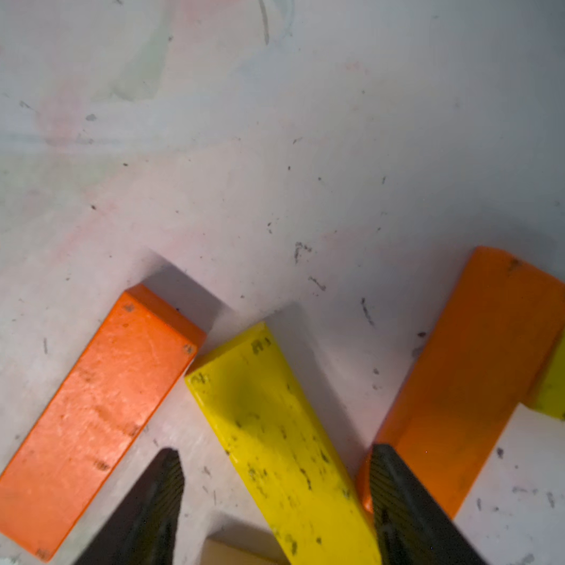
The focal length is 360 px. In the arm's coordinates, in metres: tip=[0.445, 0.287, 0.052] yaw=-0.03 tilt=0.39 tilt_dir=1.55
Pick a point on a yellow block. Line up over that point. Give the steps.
Yellow block: pixel (275, 412)
Going straight down, the gripper lands at: (268, 419)
Gap right in the image ~ 0.003 m
Gap up in the image ~ 0.002 m
Image right, in the arm's axes = (cos(yaw), sin(yaw)) = (cos(-0.03), sin(-0.03)) = (1.000, -0.030)
Image up, in the arm's axes = (-sin(yaw), cos(yaw)) = (0.030, 1.000)
Move = gap right * image right + gap up * image up = 0.003 * (1.000, -0.030) + 0.002 * (0.030, 1.000) = (0.003, 0.002) m
New position = tip + move = (0.445, 0.287) + (0.003, 0.002) = (0.448, 0.289) m
Length of the move = sqrt(0.003**2 + 0.002**2) = 0.004 m
Lined up before moving (within 0.02 m)? 0.004 < 0.02, so yes
